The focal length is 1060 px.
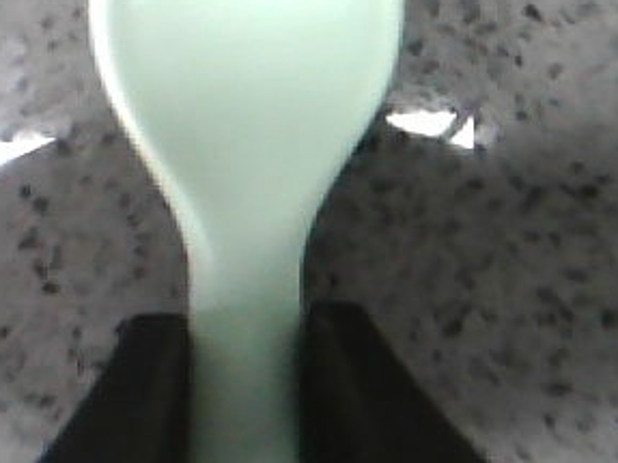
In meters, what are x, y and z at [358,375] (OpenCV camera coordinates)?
(0.005, 0.013, 0.101)

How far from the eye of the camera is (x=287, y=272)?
0.119 metres

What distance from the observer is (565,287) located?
0.134 m

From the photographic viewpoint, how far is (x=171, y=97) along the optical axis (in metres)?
0.113

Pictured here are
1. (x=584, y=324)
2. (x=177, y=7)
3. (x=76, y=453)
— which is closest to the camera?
(x=76, y=453)

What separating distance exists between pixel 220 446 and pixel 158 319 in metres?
0.017

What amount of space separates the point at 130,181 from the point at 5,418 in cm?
3.4

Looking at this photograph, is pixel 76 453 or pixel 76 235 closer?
pixel 76 453

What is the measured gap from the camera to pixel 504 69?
0.126 m

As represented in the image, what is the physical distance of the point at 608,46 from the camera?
126 mm

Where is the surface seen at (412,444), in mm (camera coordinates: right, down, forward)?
(8, 17, 90)

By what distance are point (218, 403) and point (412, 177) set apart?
0.035m

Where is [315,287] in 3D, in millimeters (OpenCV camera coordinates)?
(1, 7, 132)

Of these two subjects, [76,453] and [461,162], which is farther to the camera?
[461,162]

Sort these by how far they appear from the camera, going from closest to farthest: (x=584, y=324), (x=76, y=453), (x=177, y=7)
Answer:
(x=76, y=453)
(x=177, y=7)
(x=584, y=324)

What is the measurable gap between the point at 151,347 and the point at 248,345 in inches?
0.62

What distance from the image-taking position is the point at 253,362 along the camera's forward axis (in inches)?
4.71

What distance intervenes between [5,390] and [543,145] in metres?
0.072

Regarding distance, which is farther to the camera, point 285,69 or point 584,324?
point 584,324

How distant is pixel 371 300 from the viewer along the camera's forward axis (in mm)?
133

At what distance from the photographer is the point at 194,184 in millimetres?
116

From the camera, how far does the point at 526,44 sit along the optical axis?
0.410 ft
